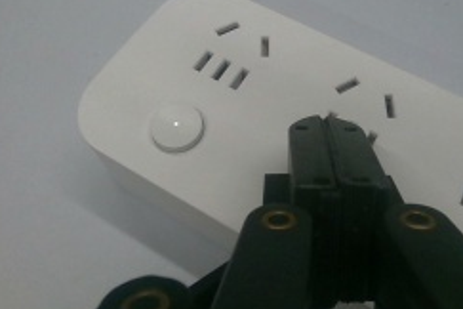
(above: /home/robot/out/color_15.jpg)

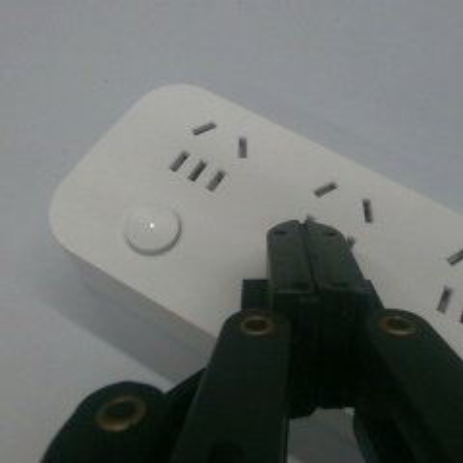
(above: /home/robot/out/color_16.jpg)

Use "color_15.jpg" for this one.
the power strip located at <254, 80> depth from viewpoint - 12.4cm
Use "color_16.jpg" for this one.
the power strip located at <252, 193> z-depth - 12.2cm
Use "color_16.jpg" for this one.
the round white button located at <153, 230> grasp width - 1.4cm
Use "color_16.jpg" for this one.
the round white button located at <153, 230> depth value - 11.3cm
